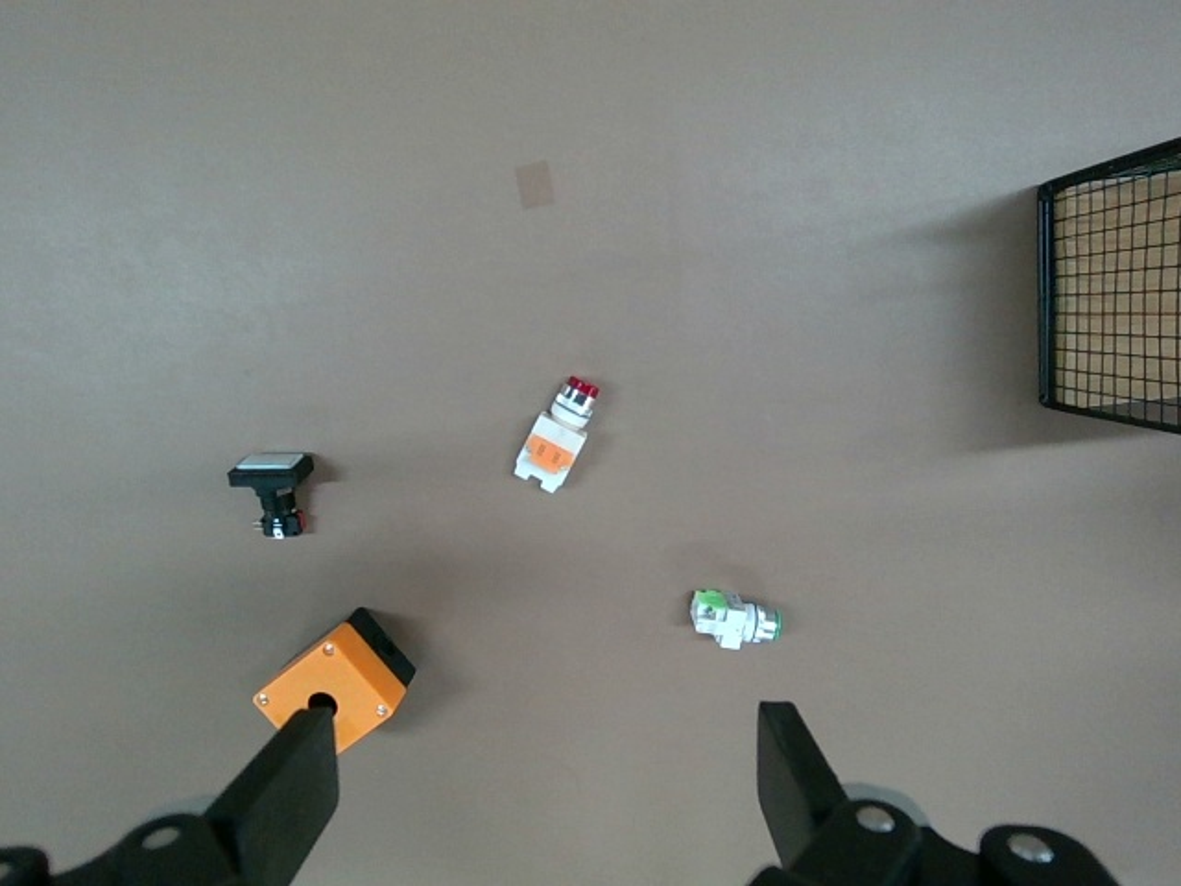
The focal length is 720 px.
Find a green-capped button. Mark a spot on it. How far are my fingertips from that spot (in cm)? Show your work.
Where the fingertips would meet: at (551, 721), depth ≈ 16.4 cm
Green-capped button: at (735, 621), depth ≈ 52.1 cm
Ahead = object depth − fingertip depth = 52.1 − 16.4 = 35.7 cm
Right of the fingertips ≈ 11.2 cm
Down from the fingertips ≈ 6.2 cm
Straight-line distance = √(ahead² + right² + down²) = √(35.7² + 11.2² + 6.2²) = 37.9 cm
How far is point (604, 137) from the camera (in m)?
0.493
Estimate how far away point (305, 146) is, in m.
0.499
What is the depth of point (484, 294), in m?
0.515
